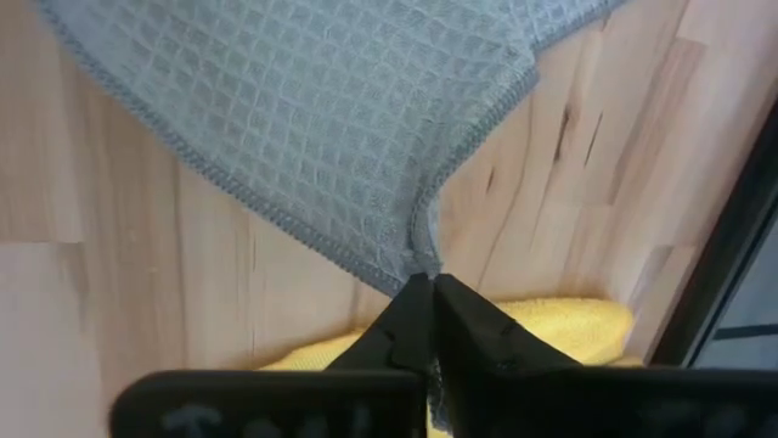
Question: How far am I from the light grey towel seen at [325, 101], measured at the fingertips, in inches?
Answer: 3.1 inches

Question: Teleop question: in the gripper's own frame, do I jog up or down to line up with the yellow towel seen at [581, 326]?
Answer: Down

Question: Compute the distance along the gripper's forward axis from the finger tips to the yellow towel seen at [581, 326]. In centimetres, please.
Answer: 10.7 centimetres

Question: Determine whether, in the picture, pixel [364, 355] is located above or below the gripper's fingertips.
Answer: Below

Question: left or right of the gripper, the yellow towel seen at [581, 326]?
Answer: Right

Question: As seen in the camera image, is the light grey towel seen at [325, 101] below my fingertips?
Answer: No

